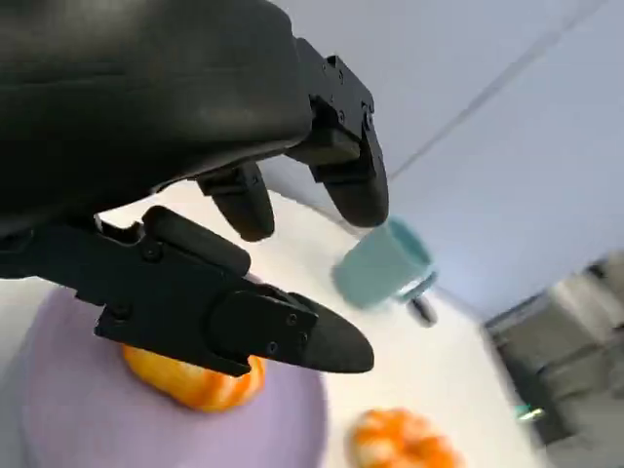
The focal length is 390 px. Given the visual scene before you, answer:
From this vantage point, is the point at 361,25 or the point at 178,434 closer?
the point at 178,434

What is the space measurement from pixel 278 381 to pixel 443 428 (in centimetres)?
21.6

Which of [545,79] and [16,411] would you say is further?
[545,79]

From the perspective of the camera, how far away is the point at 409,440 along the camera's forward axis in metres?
0.316

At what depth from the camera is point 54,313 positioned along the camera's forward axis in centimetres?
21.0

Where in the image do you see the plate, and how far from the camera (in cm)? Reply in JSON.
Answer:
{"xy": [67, 409], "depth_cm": 18.9}

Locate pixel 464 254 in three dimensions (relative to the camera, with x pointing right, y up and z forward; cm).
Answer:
(23.3, -3.1, 60.7)

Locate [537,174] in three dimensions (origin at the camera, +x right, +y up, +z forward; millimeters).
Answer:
(288, 81, 498)

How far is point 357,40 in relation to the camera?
1.278 feet

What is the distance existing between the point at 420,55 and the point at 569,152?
0.774 feet

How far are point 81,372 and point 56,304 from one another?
41 mm

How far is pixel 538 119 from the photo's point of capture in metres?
0.447

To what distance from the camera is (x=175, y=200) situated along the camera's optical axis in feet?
1.178

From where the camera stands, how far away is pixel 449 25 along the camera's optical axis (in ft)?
1.247

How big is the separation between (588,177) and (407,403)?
377 millimetres

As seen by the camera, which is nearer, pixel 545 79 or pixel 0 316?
pixel 0 316

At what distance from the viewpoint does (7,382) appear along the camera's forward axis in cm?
18.5

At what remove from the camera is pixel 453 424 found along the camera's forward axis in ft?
1.384
